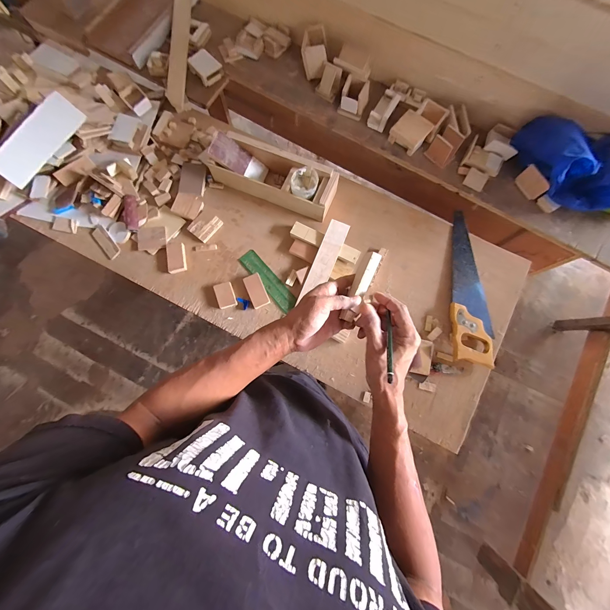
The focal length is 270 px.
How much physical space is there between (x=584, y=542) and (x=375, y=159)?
6.412 feet

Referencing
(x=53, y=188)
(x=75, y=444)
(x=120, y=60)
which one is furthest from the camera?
(x=120, y=60)

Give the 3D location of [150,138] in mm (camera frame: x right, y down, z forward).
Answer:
(-427, -458, 751)

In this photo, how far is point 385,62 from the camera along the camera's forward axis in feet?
2.935

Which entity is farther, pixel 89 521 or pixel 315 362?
pixel 315 362

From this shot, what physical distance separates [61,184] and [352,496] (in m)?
0.967

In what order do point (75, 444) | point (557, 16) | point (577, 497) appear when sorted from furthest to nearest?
point (577, 497), point (557, 16), point (75, 444)

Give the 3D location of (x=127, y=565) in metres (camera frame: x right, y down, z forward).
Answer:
(-0.099, 0.146, 0.152)

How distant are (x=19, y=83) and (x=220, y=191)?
0.616 metres

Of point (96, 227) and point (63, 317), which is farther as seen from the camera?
point (63, 317)

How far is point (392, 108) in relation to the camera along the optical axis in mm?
735

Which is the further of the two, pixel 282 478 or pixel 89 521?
pixel 282 478

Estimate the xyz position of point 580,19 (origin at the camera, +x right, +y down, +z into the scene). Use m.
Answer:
(0.535, -0.554, 0.529)

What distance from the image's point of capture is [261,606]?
0.513ft

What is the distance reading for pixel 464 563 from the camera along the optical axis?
122.6 centimetres

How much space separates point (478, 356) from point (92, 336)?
161.7 cm

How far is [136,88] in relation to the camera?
2.474 feet

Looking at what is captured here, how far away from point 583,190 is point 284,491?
0.813m

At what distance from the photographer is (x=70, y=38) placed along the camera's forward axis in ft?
2.743

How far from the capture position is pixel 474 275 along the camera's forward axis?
702 mm

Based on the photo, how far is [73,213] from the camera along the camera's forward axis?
71.5 cm

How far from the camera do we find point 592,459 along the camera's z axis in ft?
4.406

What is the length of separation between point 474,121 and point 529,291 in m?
1.122
